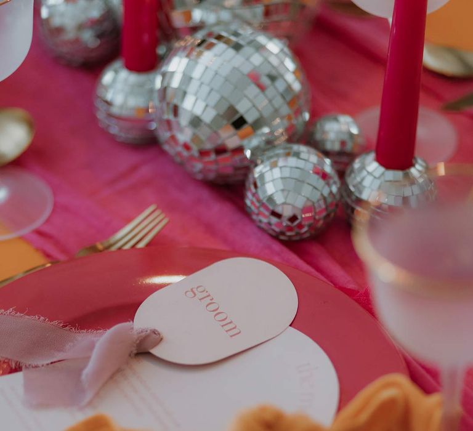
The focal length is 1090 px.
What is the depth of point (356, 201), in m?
0.643
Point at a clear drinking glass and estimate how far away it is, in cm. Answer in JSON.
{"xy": [427, 134], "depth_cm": 73.7}
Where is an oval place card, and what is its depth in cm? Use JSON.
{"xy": [219, 310], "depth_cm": 56.5}
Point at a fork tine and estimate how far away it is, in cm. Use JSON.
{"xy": [139, 230], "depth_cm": 65.3}
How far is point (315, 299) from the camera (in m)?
0.566
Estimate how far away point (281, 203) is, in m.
0.630
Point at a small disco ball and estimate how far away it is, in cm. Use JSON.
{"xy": [228, 99], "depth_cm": 64.7}
